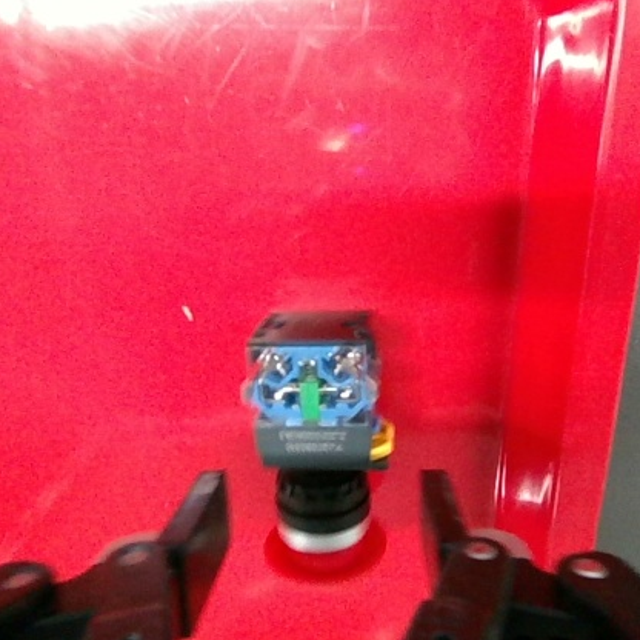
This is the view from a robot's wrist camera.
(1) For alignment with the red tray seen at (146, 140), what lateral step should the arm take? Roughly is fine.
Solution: left 50 mm
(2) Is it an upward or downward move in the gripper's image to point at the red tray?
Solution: up
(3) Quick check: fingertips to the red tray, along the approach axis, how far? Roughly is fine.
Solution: about 13 mm
